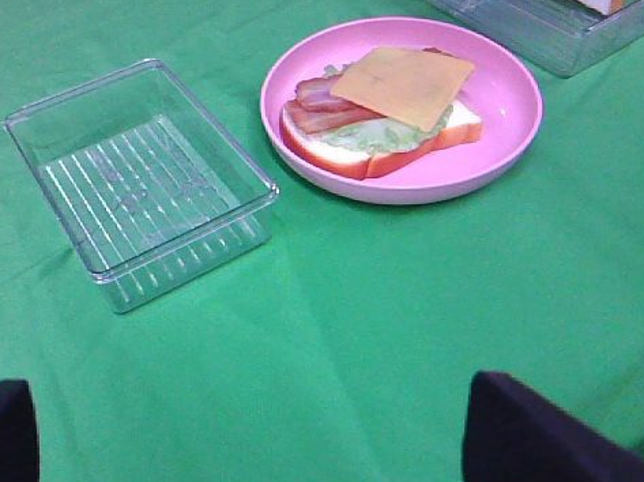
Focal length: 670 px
depth of the cheese slice at pixel column 406, row 85
Tell me briefly.
Answer: Approximately 51.9 cm.
Sideways adjustment for the cheese slice at pixel column 406, row 85? Reply in plain English.
Answer: For the cheese slice at pixel column 406, row 85: 12.8 cm right.
What is the vertical displacement of the cheese slice at pixel column 406, row 85 from the gripper axis in the gripper's frame? Tell me briefly.
Answer: Looks like 0.5 cm up.
